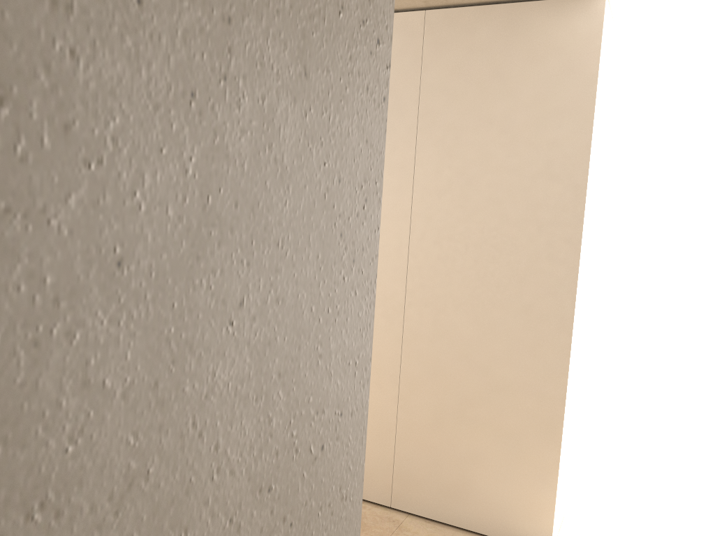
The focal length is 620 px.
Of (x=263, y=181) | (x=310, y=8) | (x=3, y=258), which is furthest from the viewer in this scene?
(x=310, y=8)

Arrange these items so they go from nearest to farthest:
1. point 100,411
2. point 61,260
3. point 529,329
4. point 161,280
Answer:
point 61,260 < point 100,411 < point 161,280 < point 529,329

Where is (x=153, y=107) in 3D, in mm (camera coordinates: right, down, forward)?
(-90, -70, 272)

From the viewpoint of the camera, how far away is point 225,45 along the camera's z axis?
31 cm

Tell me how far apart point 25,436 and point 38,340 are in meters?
0.04

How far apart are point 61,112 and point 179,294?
10 cm

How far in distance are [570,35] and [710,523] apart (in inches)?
102

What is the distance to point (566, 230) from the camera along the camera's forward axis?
2.71 meters

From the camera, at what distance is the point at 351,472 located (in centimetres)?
50

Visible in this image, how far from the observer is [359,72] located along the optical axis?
1.45ft

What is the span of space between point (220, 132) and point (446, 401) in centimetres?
284

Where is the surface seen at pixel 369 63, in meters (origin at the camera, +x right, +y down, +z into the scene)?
(0.01, -0.15, 0.46)

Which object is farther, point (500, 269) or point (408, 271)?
point (408, 271)

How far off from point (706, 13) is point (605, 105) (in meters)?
0.56

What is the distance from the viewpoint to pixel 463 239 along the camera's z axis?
2919 millimetres

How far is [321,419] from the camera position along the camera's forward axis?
1.46 ft

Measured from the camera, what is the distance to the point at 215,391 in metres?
0.33

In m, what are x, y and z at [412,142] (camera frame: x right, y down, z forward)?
(0.27, -0.61, 3.00)

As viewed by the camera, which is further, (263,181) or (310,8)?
(310,8)

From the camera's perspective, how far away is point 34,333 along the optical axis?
23cm

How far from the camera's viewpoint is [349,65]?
16.9 inches

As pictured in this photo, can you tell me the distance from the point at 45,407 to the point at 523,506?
298 centimetres

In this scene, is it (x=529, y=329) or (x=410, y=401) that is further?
(x=410, y=401)
